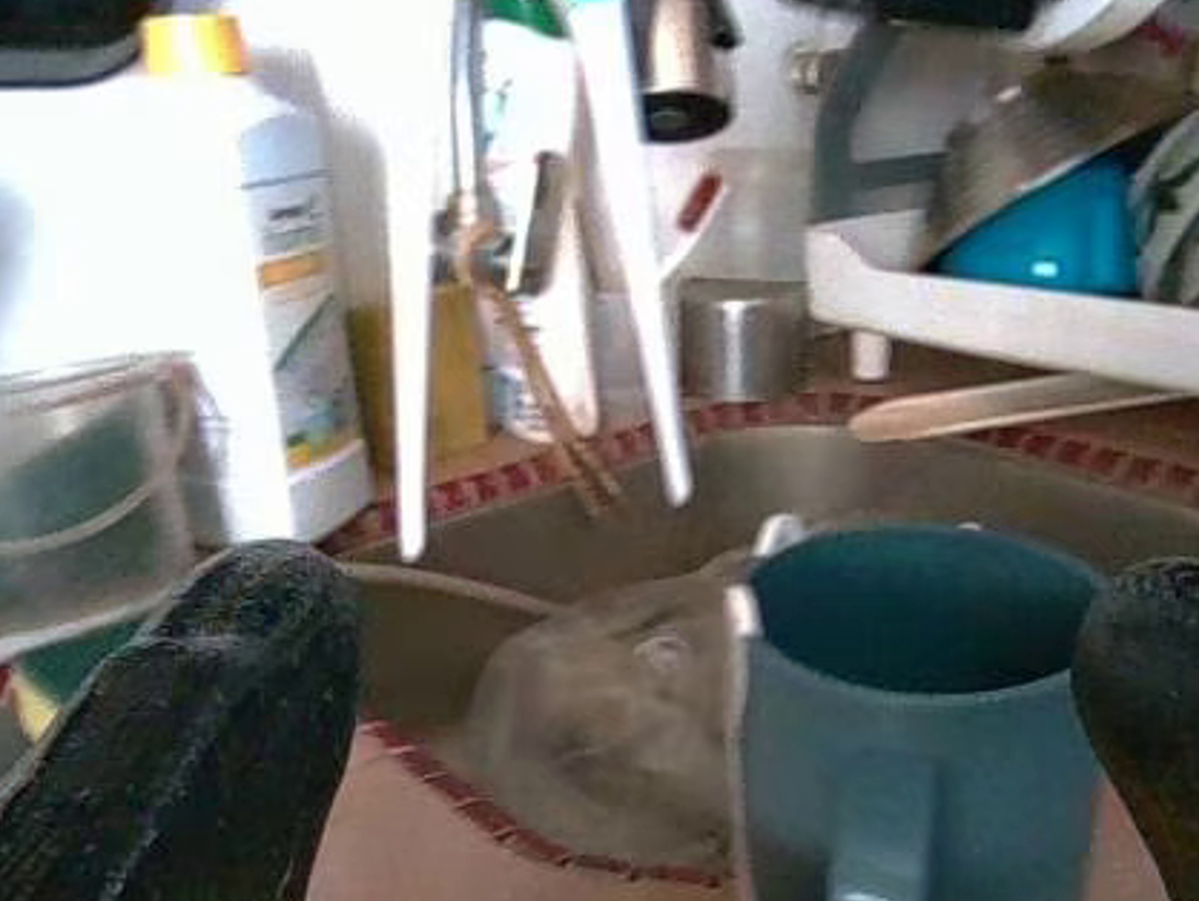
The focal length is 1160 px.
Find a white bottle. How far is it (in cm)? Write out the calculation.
Pixel: (239, 156)
Edges: (179, 285), (333, 265)
Size in pixels = √((333 - 179)² + (285 - 265)²) = 155 px
Actual size ≈ 6.7 cm
Distance from the camera = focal length · actual size / size in pixels = 1160 · 6.7 / 155 = 50.1 cm
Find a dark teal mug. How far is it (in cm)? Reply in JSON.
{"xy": [913, 761], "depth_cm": 21.2}
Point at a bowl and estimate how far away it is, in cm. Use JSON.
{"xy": [1068, 116], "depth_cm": 68.9}
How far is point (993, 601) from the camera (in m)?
0.273
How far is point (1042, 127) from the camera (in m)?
0.694
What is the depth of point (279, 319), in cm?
48.5
